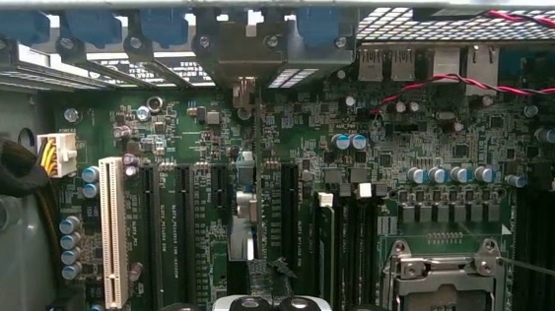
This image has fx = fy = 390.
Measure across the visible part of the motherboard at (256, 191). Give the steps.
Physical size ≈ 27.3 cm
Endpoints: (60, 183), (515, 203)
Size in the image = √((515 - 60)² + (203 - 183)²) = 455 px
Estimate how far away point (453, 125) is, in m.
0.222
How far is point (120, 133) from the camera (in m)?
0.225
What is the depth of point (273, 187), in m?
0.229
